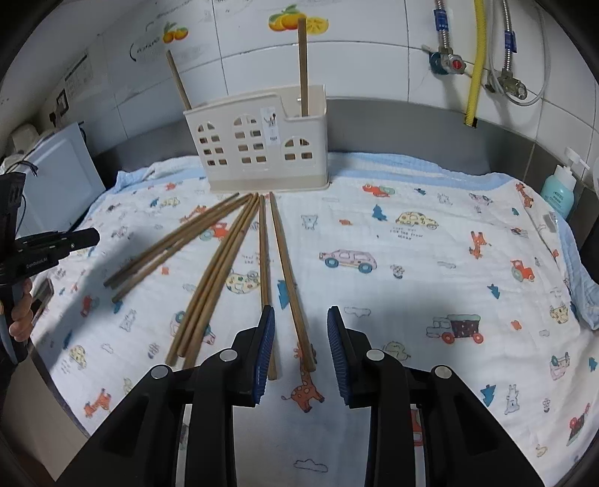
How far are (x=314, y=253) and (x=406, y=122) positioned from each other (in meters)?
0.292

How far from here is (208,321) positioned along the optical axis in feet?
0.620

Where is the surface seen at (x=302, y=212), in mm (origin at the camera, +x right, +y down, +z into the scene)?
(5, -52, 282)

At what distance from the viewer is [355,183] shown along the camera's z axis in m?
0.322

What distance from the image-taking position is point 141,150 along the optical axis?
0.429 meters

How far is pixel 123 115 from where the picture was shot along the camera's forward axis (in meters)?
0.378

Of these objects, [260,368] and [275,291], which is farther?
[275,291]

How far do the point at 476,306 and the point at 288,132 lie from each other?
28.4 cm

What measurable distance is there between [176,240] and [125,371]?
0.177 meters

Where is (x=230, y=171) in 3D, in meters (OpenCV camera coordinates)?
(-0.100, -0.122, 0.314)

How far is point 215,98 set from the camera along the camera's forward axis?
1.175 ft

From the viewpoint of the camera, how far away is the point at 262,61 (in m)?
0.297

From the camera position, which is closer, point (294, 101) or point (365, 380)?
point (365, 380)

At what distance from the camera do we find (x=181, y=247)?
0.263 m

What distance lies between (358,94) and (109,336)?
1.647 ft

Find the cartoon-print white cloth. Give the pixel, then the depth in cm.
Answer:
[412, 262], 21.0 cm

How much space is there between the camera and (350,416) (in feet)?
0.412

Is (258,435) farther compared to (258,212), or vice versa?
(258,212)
